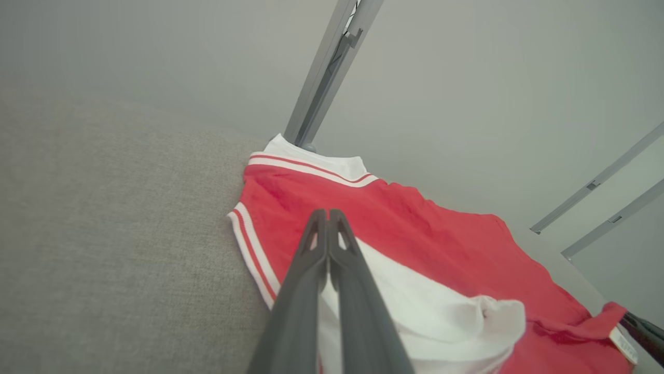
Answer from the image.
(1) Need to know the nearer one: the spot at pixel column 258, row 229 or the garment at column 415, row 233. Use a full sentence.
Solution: Out of the spot at pixel column 258, row 229 and the garment at column 415, row 233, closest to the camera is the spot at pixel column 258, row 229.
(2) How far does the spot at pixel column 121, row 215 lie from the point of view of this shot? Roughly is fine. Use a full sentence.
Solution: The spot at pixel column 121, row 215 appears at a camera distance of 14 cm.
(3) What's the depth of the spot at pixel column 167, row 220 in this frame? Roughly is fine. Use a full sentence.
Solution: From where the picture was taken, the spot at pixel column 167, row 220 is about 15 cm away.
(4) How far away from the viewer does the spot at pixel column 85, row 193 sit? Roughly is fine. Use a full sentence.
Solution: From where the picture was taken, the spot at pixel column 85, row 193 is about 14 cm away.
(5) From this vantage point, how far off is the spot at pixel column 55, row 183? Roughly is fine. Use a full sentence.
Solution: The camera sees the spot at pixel column 55, row 183 at a depth of 14 cm.
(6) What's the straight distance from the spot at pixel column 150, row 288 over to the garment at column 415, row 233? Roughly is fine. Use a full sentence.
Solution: The estimated distance from the garment at column 415, row 233 to the spot at pixel column 150, row 288 is 21 cm.
